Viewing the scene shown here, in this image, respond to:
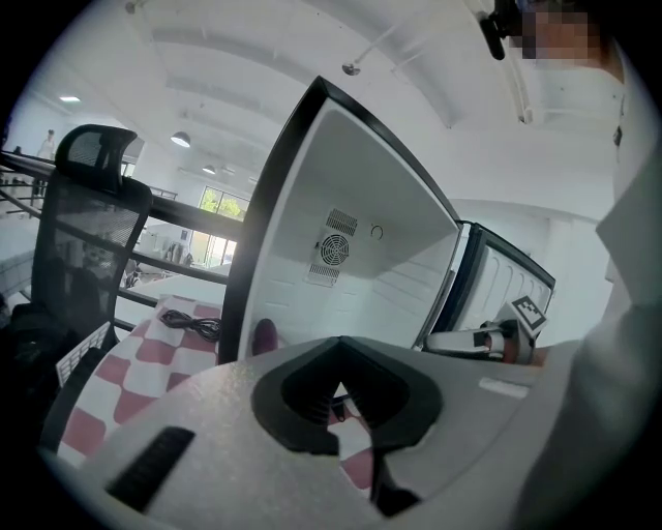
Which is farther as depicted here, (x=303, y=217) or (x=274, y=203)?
(x=303, y=217)

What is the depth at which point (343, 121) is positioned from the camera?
0.14 m

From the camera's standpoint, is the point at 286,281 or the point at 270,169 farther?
the point at 286,281

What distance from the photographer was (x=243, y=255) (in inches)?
5.20

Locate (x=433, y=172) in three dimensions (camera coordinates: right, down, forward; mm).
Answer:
(1514, -1401, 1964)

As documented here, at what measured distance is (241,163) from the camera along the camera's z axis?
12.318 ft

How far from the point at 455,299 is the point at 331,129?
1.322ft

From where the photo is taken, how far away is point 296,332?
16.34 inches

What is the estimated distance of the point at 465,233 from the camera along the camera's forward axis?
32.6cm

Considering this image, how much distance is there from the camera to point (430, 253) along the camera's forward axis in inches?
14.67

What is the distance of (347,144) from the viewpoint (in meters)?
0.18

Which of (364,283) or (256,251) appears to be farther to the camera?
(364,283)

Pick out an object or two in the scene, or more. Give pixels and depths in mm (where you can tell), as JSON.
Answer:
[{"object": "eggplant", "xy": [266, 334], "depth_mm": 312}, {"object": "black cable", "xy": [191, 324]}]

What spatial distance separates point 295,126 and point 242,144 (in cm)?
525.0

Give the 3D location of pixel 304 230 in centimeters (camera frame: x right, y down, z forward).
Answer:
(-7.3, -8.0, 36.8)

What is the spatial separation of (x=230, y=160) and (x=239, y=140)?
0.67 m

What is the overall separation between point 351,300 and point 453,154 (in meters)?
2.71

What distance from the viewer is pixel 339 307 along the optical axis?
0.48 m
